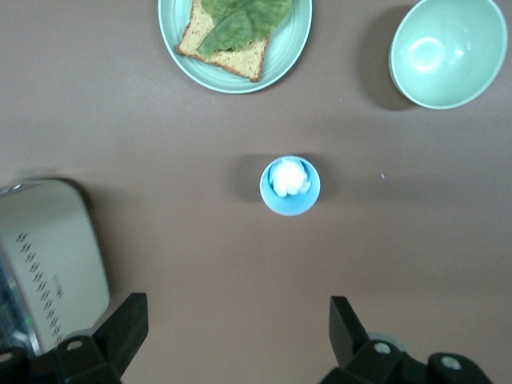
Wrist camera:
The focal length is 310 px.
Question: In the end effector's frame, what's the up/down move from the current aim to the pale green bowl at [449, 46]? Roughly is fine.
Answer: Target offset 9in up.

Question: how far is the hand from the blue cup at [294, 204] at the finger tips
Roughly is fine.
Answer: 11in.

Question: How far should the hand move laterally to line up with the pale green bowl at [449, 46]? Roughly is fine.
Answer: Just about 10in to the right.

